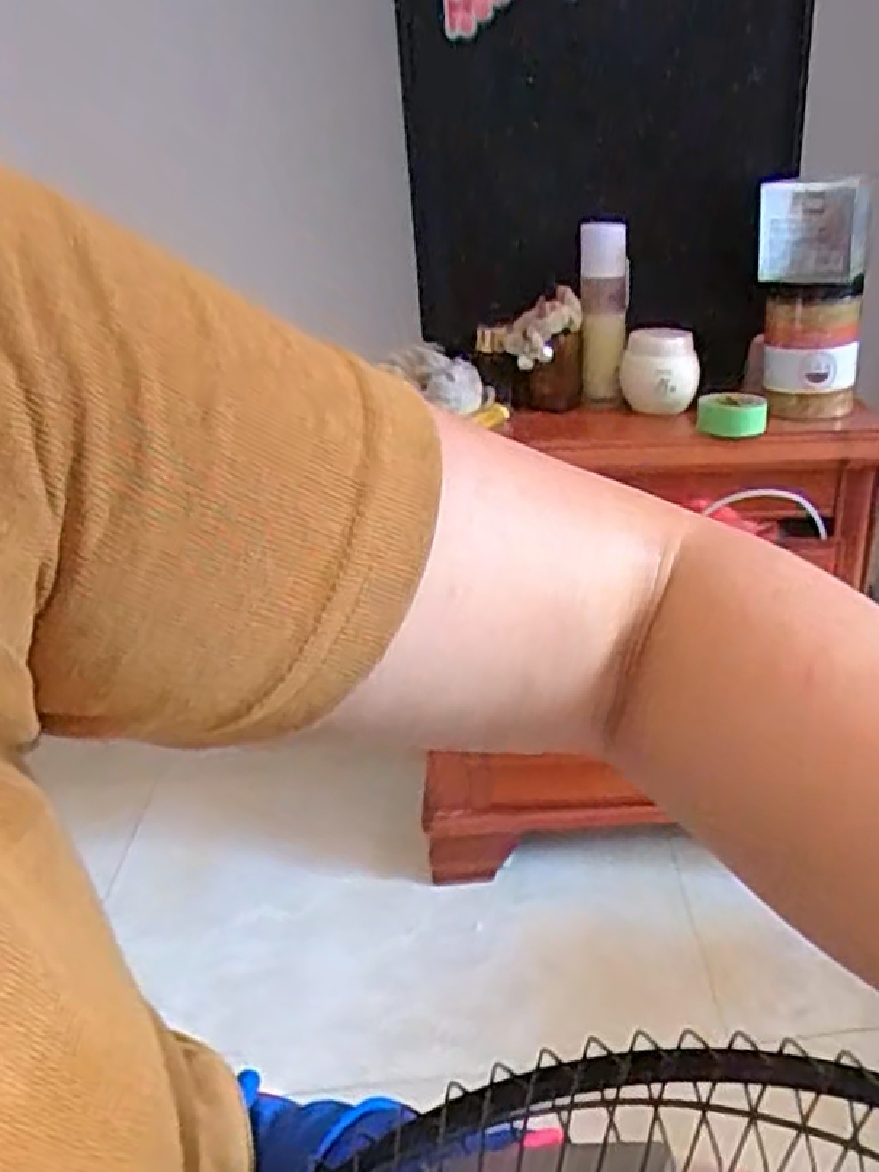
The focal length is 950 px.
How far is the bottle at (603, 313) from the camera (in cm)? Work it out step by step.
Opposite edges: (603, 221), (603, 404)
Actual size ≈ 17.1 cm
Apparent size = 404 − 221 = 183 px
Depth = focal length × actual size / apparent size = 950 × 17.1 / 183 = 88.8 cm
